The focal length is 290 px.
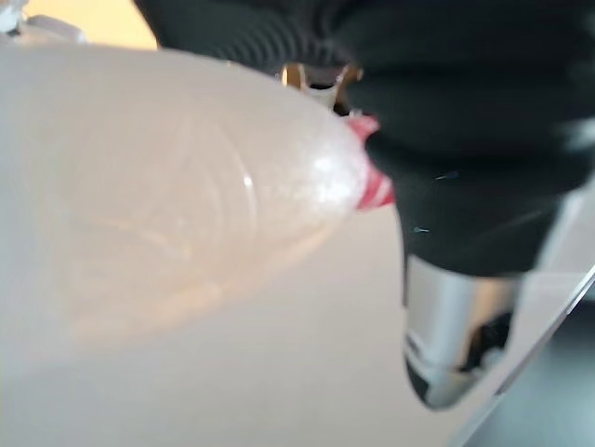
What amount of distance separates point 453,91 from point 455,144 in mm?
11

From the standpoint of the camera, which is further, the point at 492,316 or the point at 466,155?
the point at 492,316

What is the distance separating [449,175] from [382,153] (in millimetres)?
17

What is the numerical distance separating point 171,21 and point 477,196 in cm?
8.6

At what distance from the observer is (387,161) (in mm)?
72

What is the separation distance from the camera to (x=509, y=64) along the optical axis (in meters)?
0.048

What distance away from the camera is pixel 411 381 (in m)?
0.113

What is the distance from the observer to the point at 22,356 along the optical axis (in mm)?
209

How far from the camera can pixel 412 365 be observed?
4.22 inches

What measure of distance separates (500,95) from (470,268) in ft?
0.141

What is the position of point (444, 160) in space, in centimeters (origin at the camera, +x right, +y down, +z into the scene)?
(3.1, -1.8, 6.4)

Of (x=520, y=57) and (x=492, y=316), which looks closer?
(x=520, y=57)

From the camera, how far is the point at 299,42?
0.072 metres

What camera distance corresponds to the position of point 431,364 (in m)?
0.100

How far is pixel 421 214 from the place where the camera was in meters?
0.075

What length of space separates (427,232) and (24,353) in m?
0.280

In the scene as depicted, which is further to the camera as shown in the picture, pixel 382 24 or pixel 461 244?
pixel 461 244

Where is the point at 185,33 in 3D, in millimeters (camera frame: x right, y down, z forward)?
(-32, -55, 77)

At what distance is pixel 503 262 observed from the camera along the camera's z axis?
2.92 inches

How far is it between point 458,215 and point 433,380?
65 mm

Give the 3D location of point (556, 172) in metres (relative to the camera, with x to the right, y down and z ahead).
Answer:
(0.049, -0.013, 0.056)
